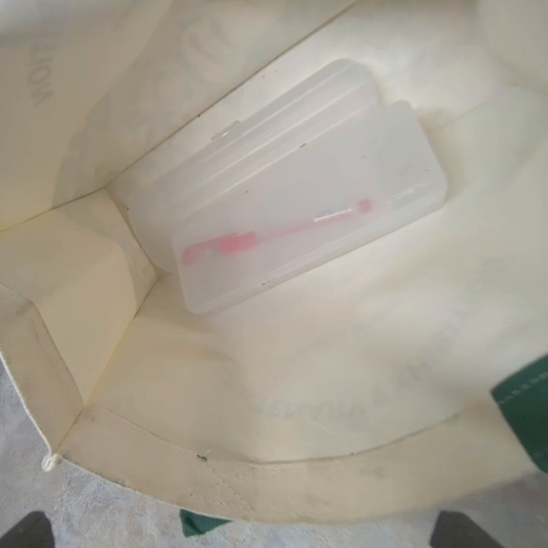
Edge to edge, how wide is the pencil case?
120mm.

Compute the depth of the pencil case in camera coordinates.
283mm.

Estimate the actual length of the pencil case.
193mm.

